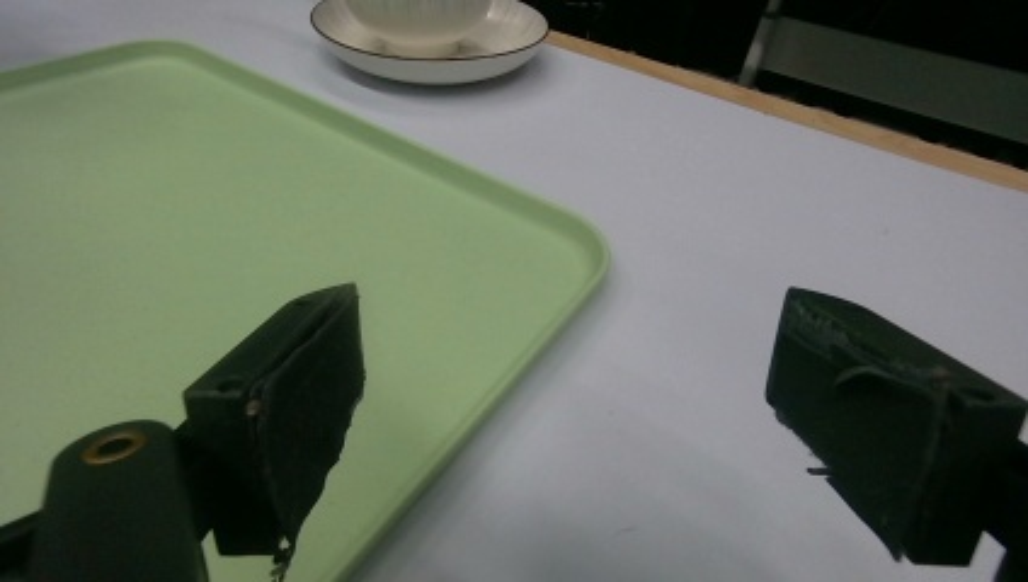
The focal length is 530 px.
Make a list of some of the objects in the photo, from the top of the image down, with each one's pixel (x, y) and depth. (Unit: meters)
white saucer: [512, 30], 0.416 m
green tray: [158, 202], 0.260 m

